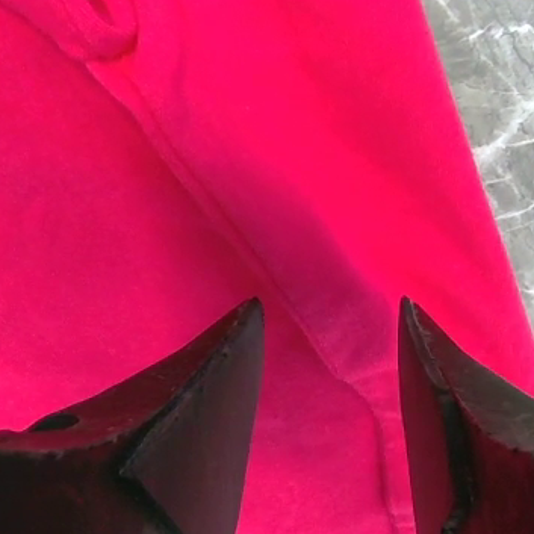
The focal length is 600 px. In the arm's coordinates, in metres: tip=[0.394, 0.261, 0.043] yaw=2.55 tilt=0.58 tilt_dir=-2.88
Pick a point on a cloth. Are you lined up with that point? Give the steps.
Cloth: at (150, 103)
Where the gripper would land: (302, 278)
Offset right in the image ~ -0.033 m
Offset up in the image ~ 0.053 m
Image right, in the arm's axes = (cos(yaw), sin(yaw)) = (cos(2.55), sin(2.55)) = (-0.830, 0.558)
Image up, in the arm's axes = (-sin(yaw), cos(yaw)) = (-0.558, -0.830)
Move = offset right * image right + offset up * image up = -0.033 * (-0.830, 0.558) + 0.053 * (-0.558, -0.830) = (-0.002, -0.062) m
New position = tip + move = (0.394, 0.261) + (-0.002, -0.062) = (0.392, 0.199) m
Length of the move = sqrt((-0.002)**2 + (-0.062)**2) = 0.062 m
Lined up (within 0.02 m)? 0.062 >= 0.02, so no
